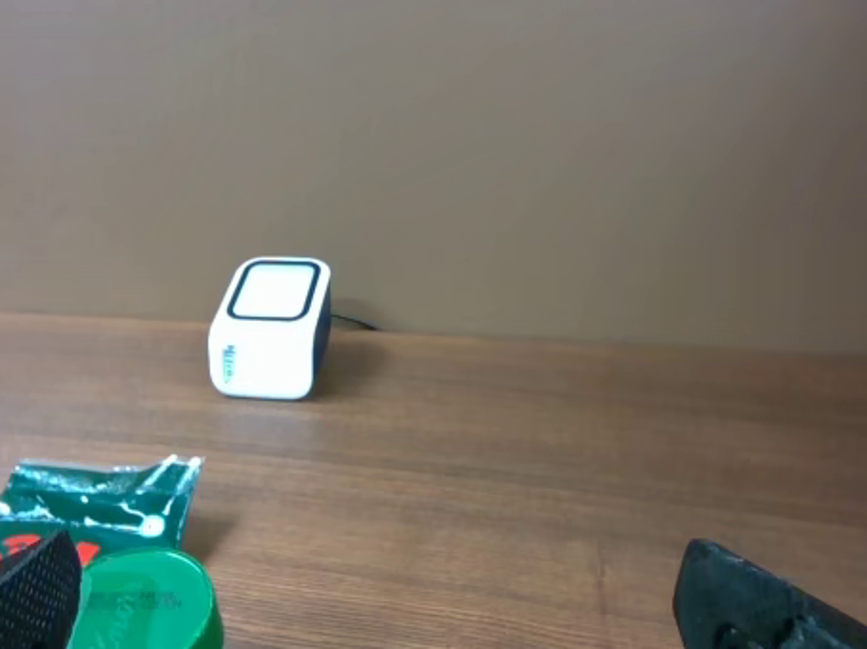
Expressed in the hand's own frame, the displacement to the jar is 6.1 cm to the left, 6.4 cm down and 4.4 cm forward.
